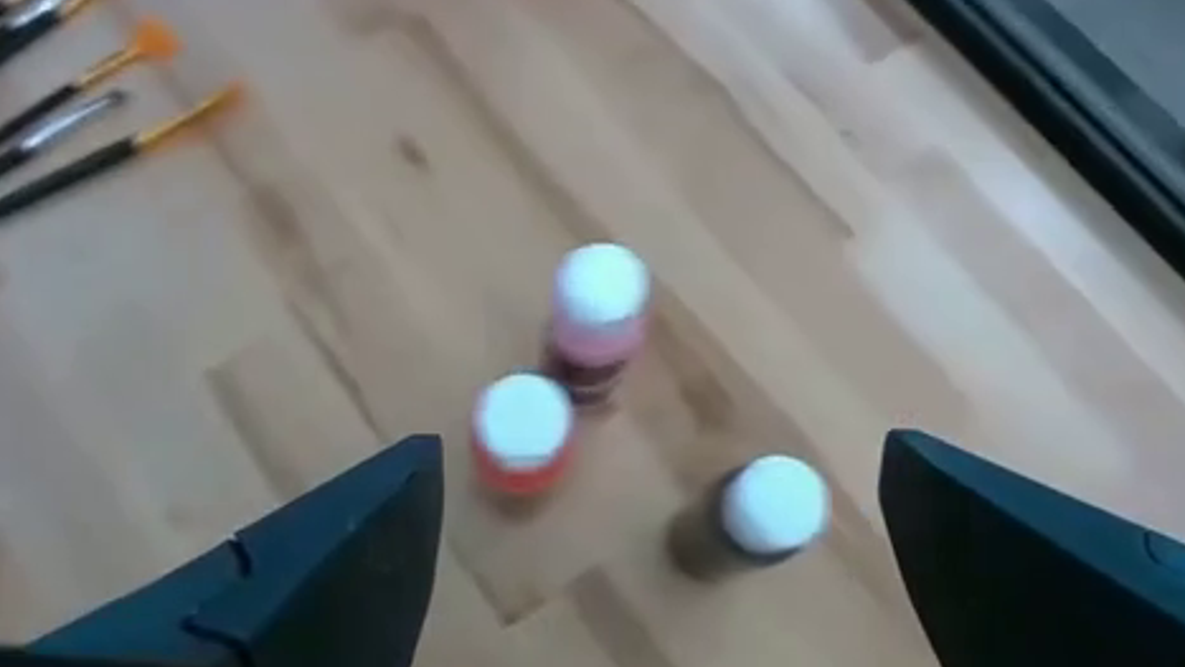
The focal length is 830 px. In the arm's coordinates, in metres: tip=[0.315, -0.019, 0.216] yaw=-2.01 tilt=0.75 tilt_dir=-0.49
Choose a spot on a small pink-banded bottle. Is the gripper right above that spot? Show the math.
Small pink-banded bottle: pixel (600, 280)
Going straight down, the gripper lands at: (603, 602)
Offset right in the picture ≈ -0.006 m
Offset up in the picture ≈ 0.089 m
Picture right, in the arm's axes = (cos(yaw), sin(yaw)) = (cos(-2.01), sin(-2.01)) = (-0.425, -0.905)
Picture up, in the arm's axes = (-sin(yaw), cos(yaw)) = (0.905, -0.425)
Move = offset right × picture right + offset up × picture up = -0.006 × (-0.425, -0.905) + 0.089 × (0.905, -0.425) = (0.083, -0.032) m
Goal = tip + move = (0.315, -0.019) + (0.083, -0.032) = (0.398, -0.051) m
Distance to move = √(0.083² + (-0.032)²) = 0.089 m
Lined up (within 0.02 m)? 0.089 ≥ 0.02, so no
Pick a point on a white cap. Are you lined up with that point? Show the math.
White cap: pixel (775, 500)
Going straight down, the gripper lands at: (603, 602)
Offset right in the picture ≈ 0.046 m
Offset up in the picture ≈ 0.022 m
Picture right, in the arm's axes = (cos(yaw), sin(yaw)) = (cos(-2.01), sin(-2.01)) = (-0.425, -0.905)
Picture up, in the arm's axes = (-sin(yaw), cos(yaw)) = (0.905, -0.425)
Move = offset right × picture right + offset up × picture up = 0.046 × (-0.425, -0.905) + 0.022 × (0.905, -0.425) = (0.000, -0.051) m
Goal = tip + move = (0.315, -0.019) + (0.000, -0.051) = (0.315, -0.070) m
Distance to move = √(0.000² + (-0.051)²) = 0.051 m
Lined up (within 0.02 m)? 0.051 ≥ 0.02, so no
